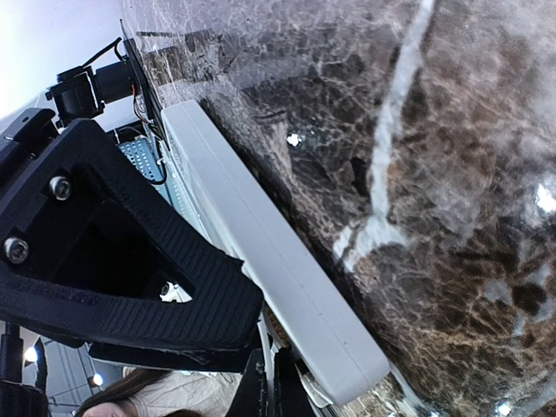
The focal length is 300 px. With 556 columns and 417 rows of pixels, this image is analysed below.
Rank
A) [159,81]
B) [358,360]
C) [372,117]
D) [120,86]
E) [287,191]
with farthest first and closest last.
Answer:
[120,86] → [159,81] → [287,191] → [358,360] → [372,117]

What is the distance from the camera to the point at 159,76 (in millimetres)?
243

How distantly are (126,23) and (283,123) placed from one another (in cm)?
47.8

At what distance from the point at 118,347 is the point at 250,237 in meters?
0.073

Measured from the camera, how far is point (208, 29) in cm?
9.9

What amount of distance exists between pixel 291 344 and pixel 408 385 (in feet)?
0.121

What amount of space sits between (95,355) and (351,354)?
0.329 ft

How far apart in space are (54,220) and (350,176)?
0.258ft

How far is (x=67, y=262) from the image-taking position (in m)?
0.077

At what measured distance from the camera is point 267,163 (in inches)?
3.95

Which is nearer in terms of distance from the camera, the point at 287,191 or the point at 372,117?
the point at 372,117

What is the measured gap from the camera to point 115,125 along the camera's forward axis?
2.144ft

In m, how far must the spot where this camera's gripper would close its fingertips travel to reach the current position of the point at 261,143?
0.074

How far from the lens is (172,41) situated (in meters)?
0.156

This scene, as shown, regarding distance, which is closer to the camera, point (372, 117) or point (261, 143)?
point (372, 117)

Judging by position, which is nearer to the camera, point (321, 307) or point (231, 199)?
point (321, 307)

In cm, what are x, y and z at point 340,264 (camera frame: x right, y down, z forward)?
(2.0, 1.6, 8.1)

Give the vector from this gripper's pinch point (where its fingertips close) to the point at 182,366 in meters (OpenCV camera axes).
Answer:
(-0.034, 0.008, 0.006)

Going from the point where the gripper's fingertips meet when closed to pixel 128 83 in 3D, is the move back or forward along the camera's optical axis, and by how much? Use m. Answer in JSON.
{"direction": "forward", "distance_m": 0.312}

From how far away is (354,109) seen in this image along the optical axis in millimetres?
53

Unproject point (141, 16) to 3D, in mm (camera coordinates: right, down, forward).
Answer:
(-126, -189, 230)

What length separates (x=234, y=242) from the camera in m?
0.092

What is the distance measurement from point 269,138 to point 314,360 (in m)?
0.066

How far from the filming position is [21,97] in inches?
18.71

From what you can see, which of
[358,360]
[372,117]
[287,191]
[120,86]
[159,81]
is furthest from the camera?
[120,86]

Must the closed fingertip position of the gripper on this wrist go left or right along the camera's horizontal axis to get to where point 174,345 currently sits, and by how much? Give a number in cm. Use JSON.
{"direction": "left", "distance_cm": 2.1}

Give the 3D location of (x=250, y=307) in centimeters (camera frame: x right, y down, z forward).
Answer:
(-0.4, 2.2, 6.5)
